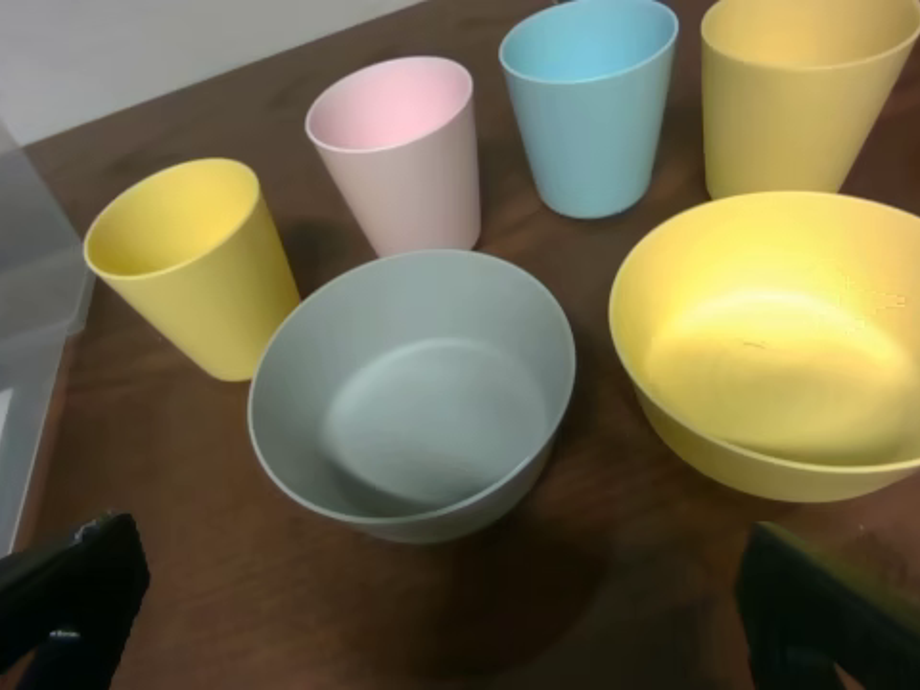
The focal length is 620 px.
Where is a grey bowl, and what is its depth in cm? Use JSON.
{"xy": [413, 386], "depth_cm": 27.3}
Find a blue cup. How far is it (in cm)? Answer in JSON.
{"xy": [587, 50], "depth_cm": 30.1}
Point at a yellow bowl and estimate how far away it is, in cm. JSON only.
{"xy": [823, 332], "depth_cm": 24.3}
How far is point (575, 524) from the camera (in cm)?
21.8
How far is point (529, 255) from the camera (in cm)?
31.0
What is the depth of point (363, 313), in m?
0.267
